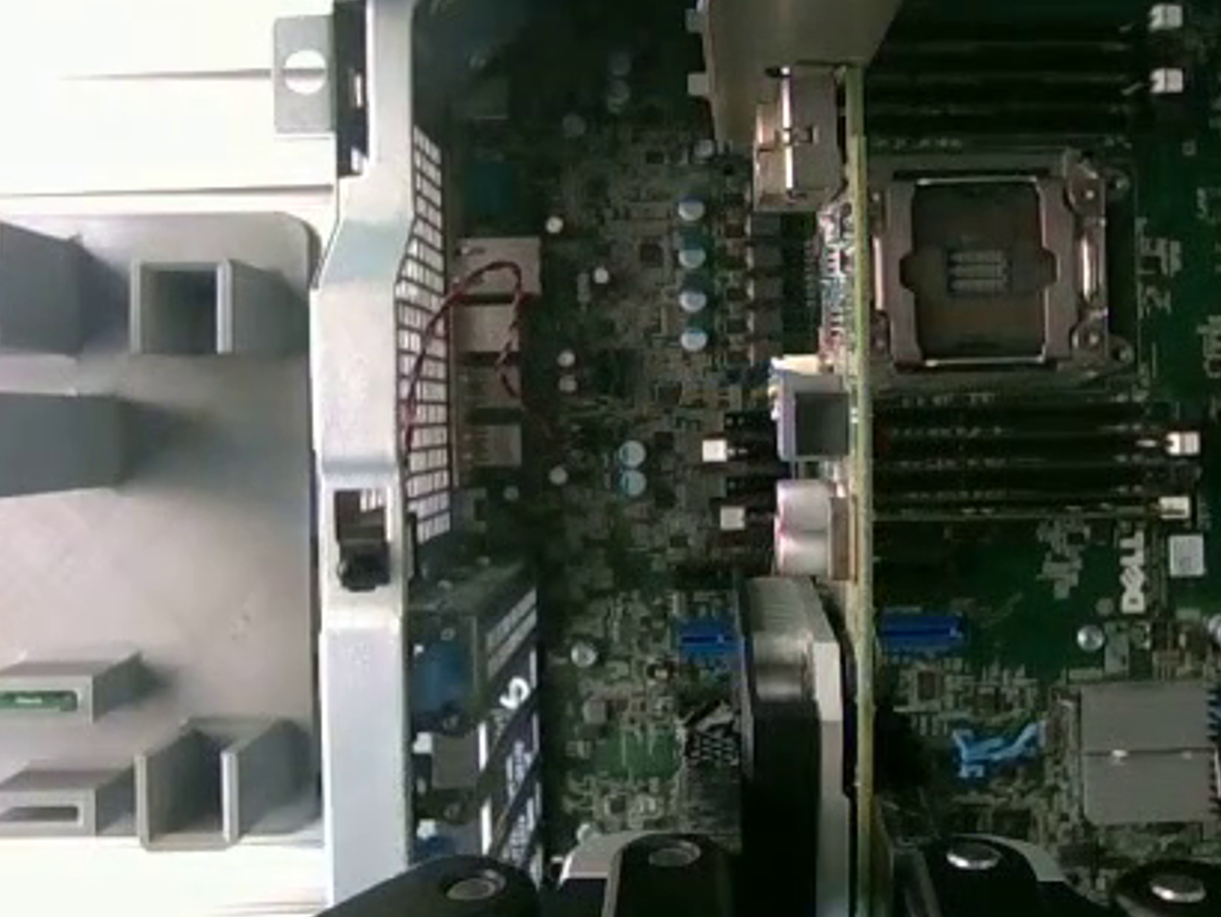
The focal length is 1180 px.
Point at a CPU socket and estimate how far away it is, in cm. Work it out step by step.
Position in the image: (993, 245)
Opposite edges: (999, 159), (999, 367)
Size in the image = 367 - 159 = 208 px
Physical size ≈ 6.8 cm
Depth = focal length · physical size / size in the image = 1180 · 6.8 / 208 = 38.6 cm
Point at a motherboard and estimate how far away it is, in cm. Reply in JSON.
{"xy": [1118, 221], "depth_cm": 38.4}
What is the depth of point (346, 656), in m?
0.228
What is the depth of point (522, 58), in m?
0.377
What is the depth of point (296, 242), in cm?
39.4
